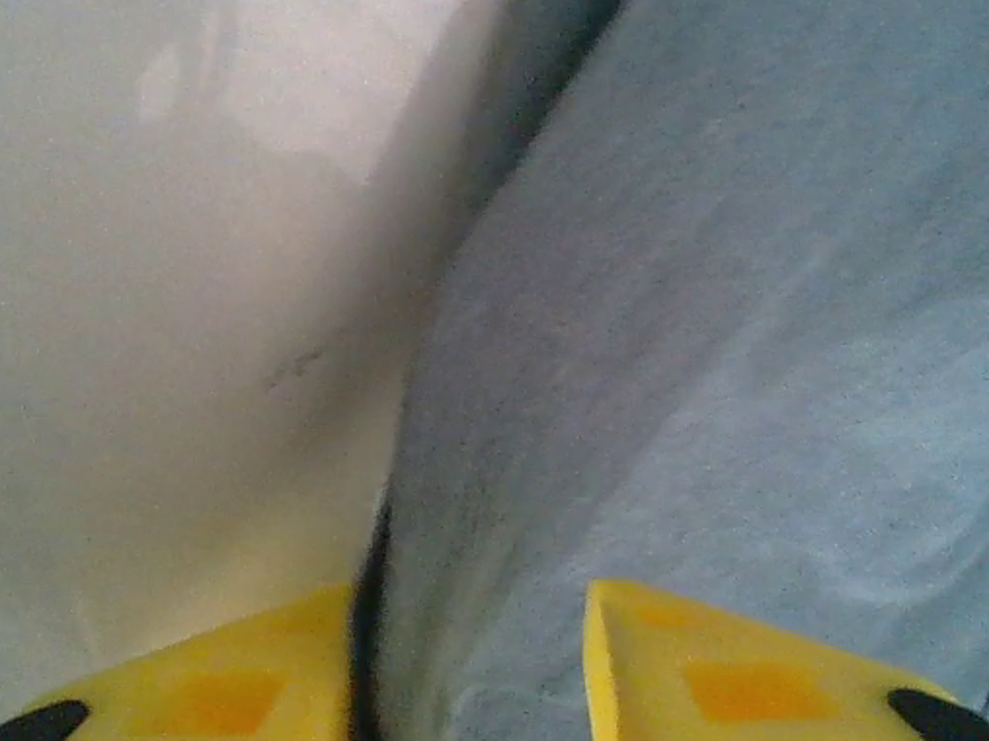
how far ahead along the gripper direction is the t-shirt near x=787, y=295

~1.7cm

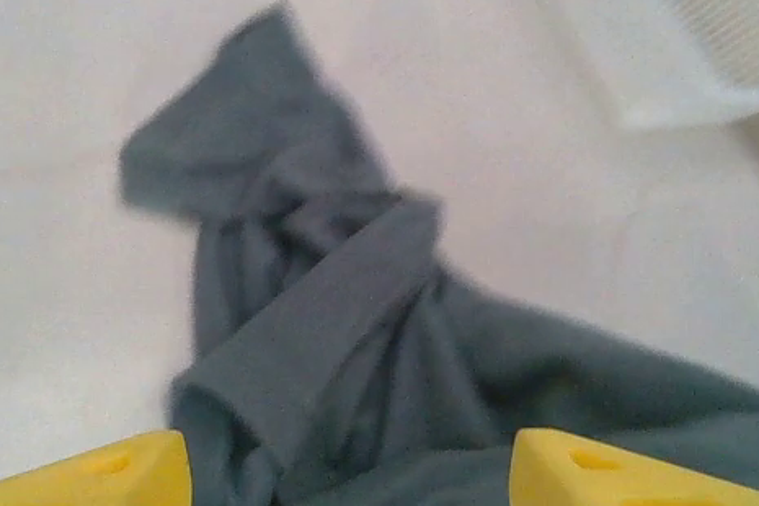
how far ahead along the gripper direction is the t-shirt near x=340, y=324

~21.6cm

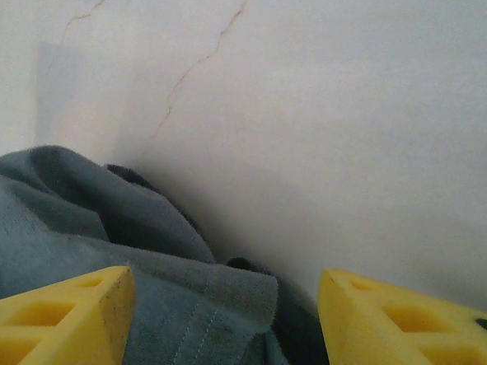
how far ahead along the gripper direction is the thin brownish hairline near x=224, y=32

~9.2cm

